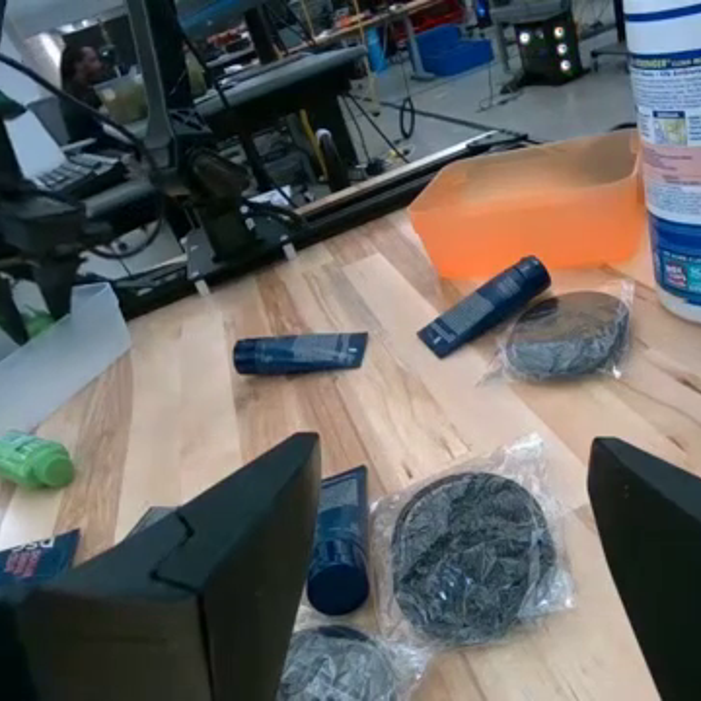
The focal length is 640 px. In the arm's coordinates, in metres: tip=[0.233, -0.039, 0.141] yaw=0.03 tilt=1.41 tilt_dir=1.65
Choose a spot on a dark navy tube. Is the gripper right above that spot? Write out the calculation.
Dark navy tube: at (522, 281)
Where the gripper would land: below the picture
Offset right in the picture: about 0.044 m
Offset up in the picture: about 0.343 m
Picture right, in the arm's axes = (cos(yaw), sin(yaw)) = (cos(0.03), sin(0.03)) = (1.000, 0.030)
Picture up, in the arm's axes = (-sin(yaw), cos(yaw)) = (-0.030, 1.000)
Move = offset right * picture right + offset up * picture up = 0.044 * (1.000, 0.030) + 0.343 * (-0.030, 1.000) = (0.034, 0.344) m
New position = tip + move = (0.233, -0.039) + (0.034, 0.344) = (0.267, 0.305) m
Distance to move = sqrt(0.034^2 + 0.344^2) = 0.346 m
Lined up (within 0.02 m)? 0.346 >= 0.02, so no
